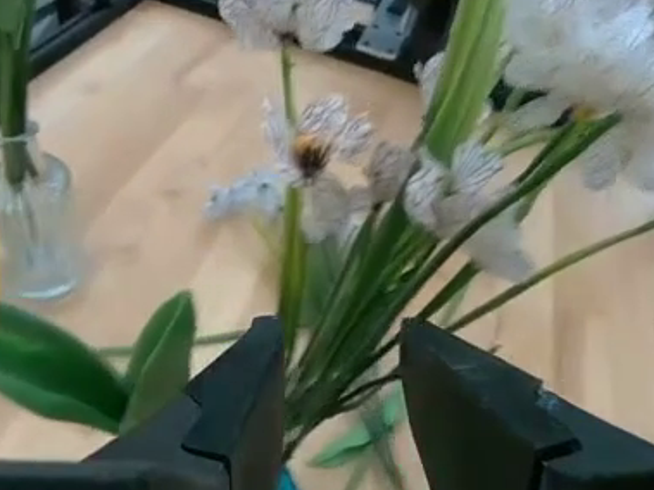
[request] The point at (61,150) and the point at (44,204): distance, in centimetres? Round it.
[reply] 18
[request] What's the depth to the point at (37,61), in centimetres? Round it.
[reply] 56
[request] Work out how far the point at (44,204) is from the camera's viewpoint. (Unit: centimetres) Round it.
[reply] 33
